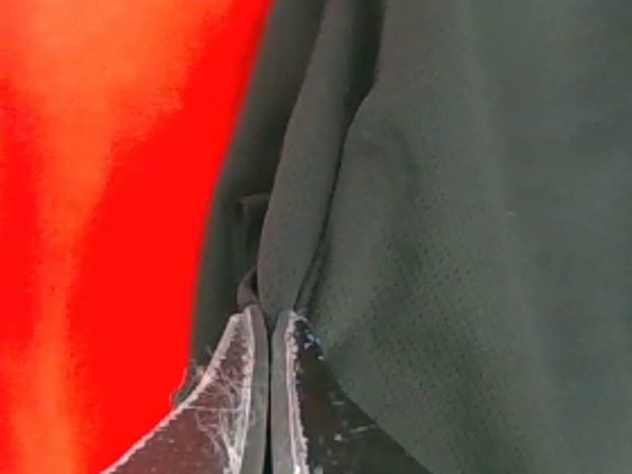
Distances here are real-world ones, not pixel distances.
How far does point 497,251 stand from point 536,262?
0.012 metres

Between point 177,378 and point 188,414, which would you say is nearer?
point 188,414

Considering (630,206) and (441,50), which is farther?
(630,206)

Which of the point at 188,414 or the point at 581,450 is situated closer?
the point at 188,414

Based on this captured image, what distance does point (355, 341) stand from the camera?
0.615 ft

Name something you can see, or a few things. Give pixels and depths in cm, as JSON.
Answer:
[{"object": "black t-shirt", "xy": [581, 215], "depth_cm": 21.1}, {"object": "red-orange t-shirt", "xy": [62, 125], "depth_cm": 17.8}]

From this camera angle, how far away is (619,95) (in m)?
0.219

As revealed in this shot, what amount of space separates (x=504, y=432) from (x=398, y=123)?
0.070 meters

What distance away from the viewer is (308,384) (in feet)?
0.361

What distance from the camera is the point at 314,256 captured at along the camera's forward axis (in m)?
0.187

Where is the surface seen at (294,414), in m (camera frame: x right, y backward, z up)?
(-0.002, -0.100, -0.020)

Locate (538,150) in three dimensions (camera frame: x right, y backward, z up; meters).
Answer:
(0.052, -0.208, 0.020)

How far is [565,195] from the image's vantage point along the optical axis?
0.688 feet

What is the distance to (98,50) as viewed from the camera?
0.181 meters

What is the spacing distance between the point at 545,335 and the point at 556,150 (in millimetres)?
44

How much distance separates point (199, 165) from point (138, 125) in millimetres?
16

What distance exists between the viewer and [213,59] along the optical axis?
194 mm

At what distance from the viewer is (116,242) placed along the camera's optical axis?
0.603 ft
